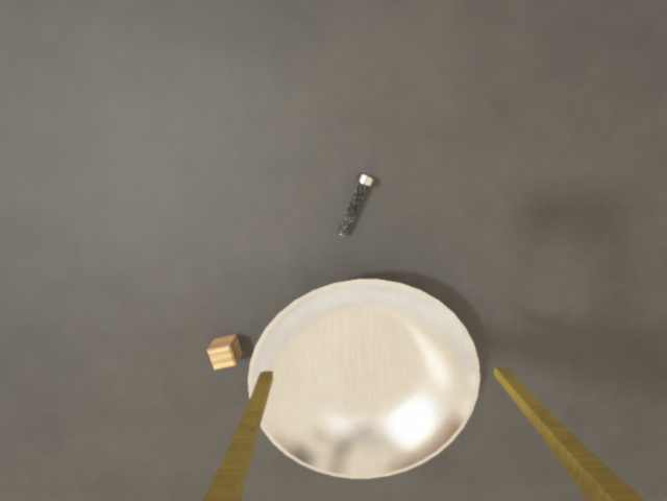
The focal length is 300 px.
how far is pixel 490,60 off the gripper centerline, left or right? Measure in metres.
0.083 m to the right
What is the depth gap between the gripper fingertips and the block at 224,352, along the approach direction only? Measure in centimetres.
8.1 cm
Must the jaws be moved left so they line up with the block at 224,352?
yes
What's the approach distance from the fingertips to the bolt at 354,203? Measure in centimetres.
9.3 cm
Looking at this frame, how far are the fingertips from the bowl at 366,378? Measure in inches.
4.9 in
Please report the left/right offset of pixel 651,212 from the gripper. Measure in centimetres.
22.1 cm to the right
